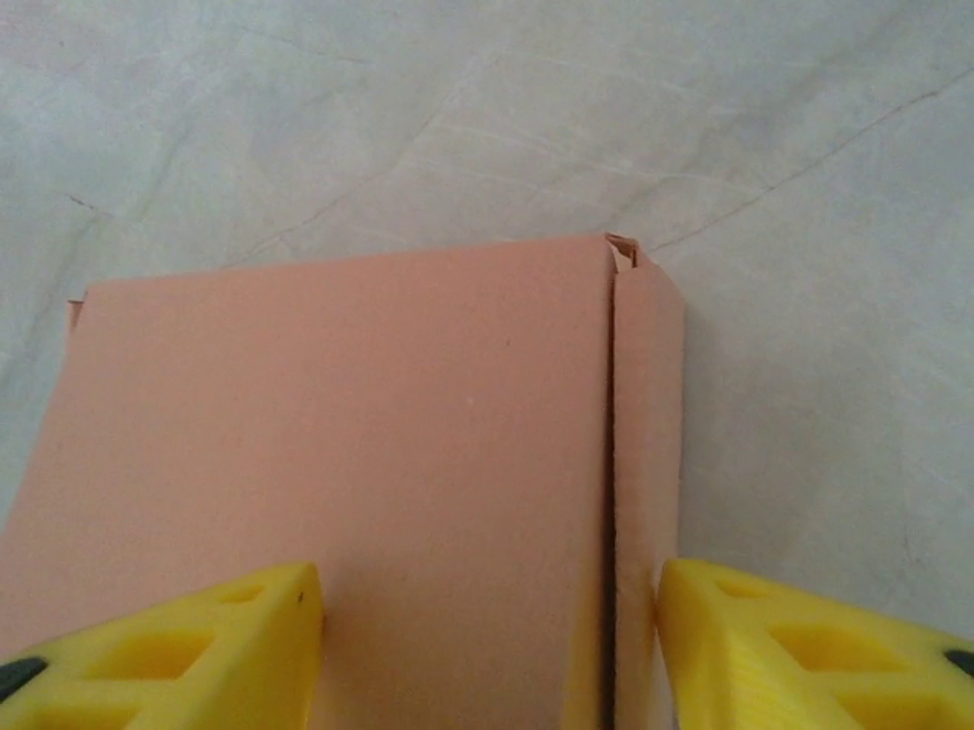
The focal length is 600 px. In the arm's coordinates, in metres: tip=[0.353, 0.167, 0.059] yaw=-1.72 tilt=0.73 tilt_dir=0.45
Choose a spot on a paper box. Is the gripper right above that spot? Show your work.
Paper box: at (431, 425)
Going straight down, the gripper lands at: (489, 592)
Gap right in the picture ≈ -0.011 m
Gap up in the picture ≈ 0.026 m
Picture right, in the arm's axes = (cos(yaw), sin(yaw)) = (cos(-1.72), sin(-1.72)) = (-0.149, -0.989)
Picture up, in the arm's axes = (-sin(yaw), cos(yaw)) = (0.989, -0.149)
Move = gap right * picture right + gap up * picture up = -0.011 * (-0.149, -0.989) + 0.026 * (0.989, -0.149) = (0.027, 0.007) m
Goal = tip + move = (0.353, 0.167) + (0.027, 0.007) = (0.380, 0.174) m
Distance to move = sqrt(0.027^2 + 0.007^2) = 0.028 m
Lined up (within 0.02 m)? 0.028 >= 0.02, so no
